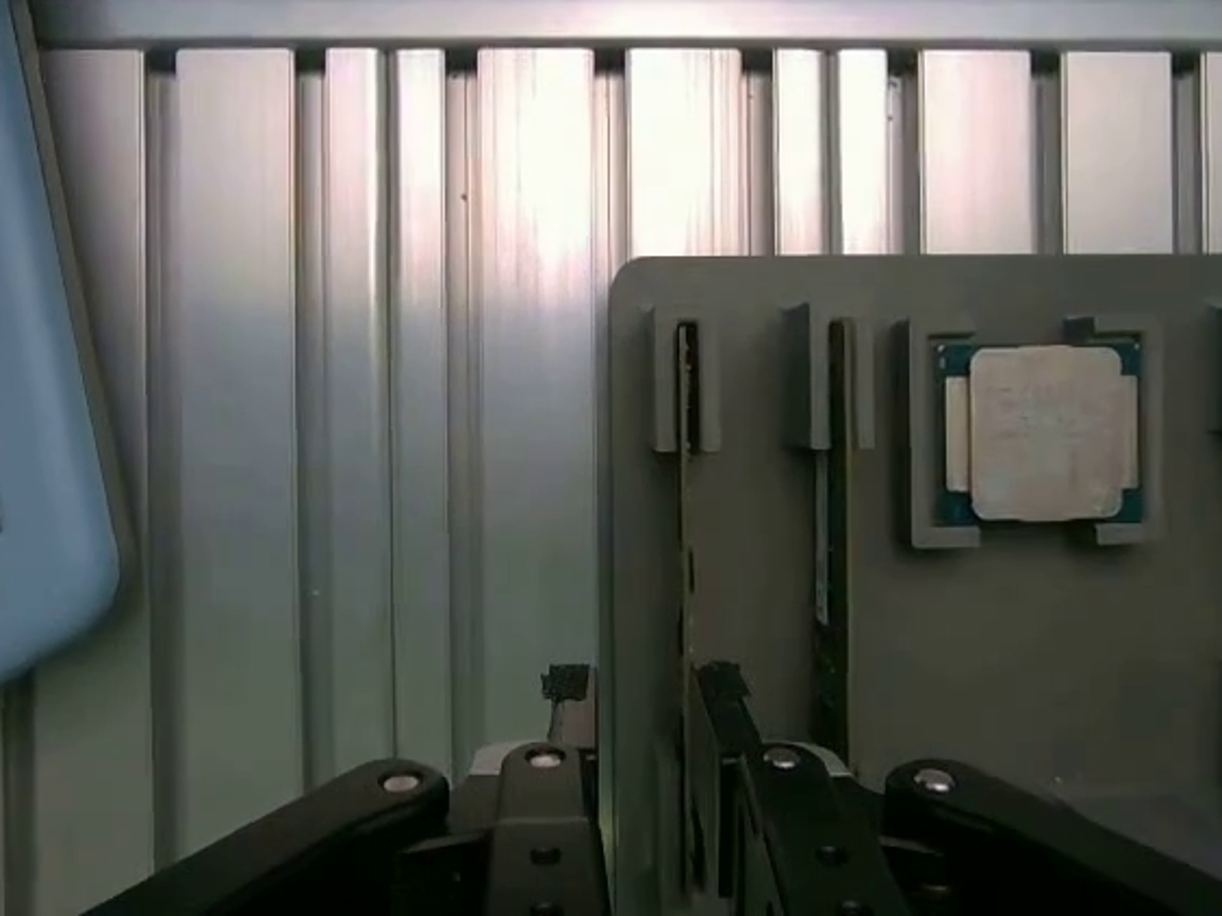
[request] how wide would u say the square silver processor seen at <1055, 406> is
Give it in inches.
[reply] Approx. 1.7 inches
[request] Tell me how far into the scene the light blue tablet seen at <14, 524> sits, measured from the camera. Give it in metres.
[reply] Approx. 0.190 metres
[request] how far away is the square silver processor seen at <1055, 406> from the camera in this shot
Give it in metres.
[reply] Approx. 0.210 metres
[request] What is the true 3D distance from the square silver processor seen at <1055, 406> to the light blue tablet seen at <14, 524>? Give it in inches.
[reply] Approx. 9.7 inches
